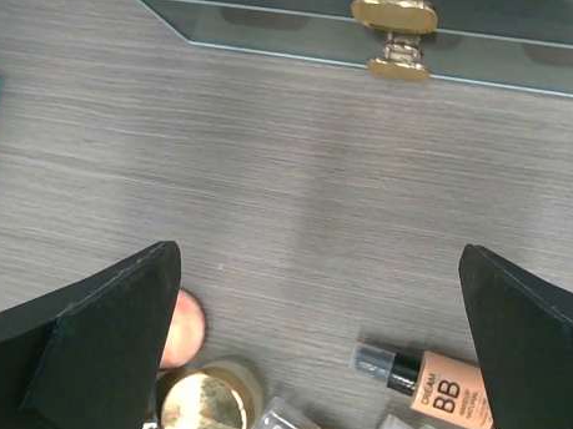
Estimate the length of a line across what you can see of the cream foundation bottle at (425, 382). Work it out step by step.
True span ~ 3.5 cm
Endpoints: (417, 409), (436, 353)
Span in the image = sqrt((436 - 417)**2 + (409 - 353)**2) = 59 px
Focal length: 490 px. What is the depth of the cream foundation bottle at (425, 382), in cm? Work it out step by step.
Distance = focal length * true span / span in the image = 490 * 3.5 / 59 = 29.1 cm
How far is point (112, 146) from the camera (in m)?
0.377
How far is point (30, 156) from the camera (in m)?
0.389
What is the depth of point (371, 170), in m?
0.340
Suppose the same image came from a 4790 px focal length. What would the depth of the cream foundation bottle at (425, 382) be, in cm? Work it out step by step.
Distance = focal length * true span / span in the image = 4790 * 3.5 / 59 = 284.2 cm
